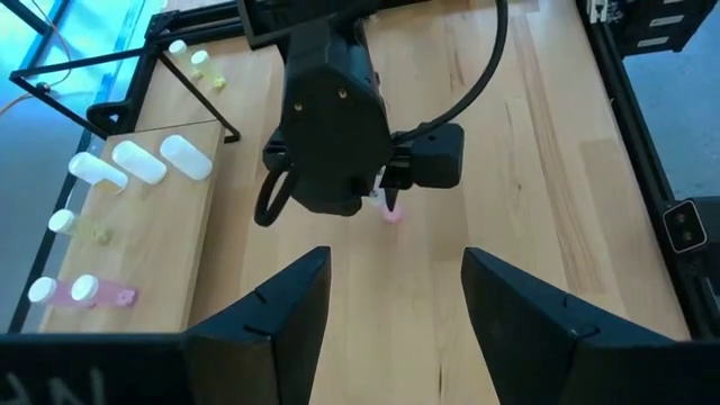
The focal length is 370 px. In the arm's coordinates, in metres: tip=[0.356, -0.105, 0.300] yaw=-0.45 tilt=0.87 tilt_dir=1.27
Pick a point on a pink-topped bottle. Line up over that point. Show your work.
Pink-topped bottle: pixel (93, 291)
Spot straight below the gripper: (427, 365)
Gap right in the image ≈ -0.333 m
Gap up in the image ≈ 0.067 m
Image right, in the arm's axes = (cos(yaw), sin(yaw)) = (cos(-0.45), sin(-0.45)) = (0.900, -0.435)
Image up, in the arm's axes = (-sin(yaw), cos(yaw)) = (0.435, 0.900)
Move = gap right × image right + gap up × image up = -0.333 × (0.900, -0.435) + 0.067 × (0.435, 0.900) = (-0.271, 0.205) m
Goal = tip + move = (0.356, -0.105) + (-0.271, 0.205) = (0.085, 0.100) m
Length of the move = √((-0.271)² + 0.205²) = 0.340 m
Lined up already (within 0.02 m)? 0.340 ≥ 0.02, so no
